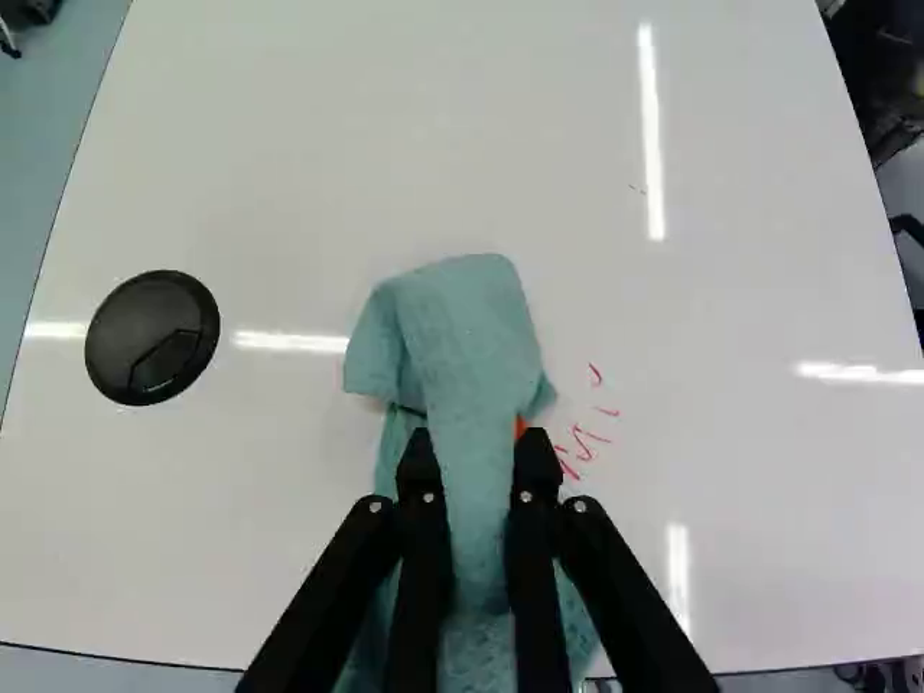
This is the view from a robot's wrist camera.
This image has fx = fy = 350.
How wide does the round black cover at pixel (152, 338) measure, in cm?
about 8.0 cm
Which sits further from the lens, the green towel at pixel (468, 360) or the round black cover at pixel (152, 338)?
the round black cover
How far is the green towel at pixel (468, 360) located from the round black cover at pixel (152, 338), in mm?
about 185 mm
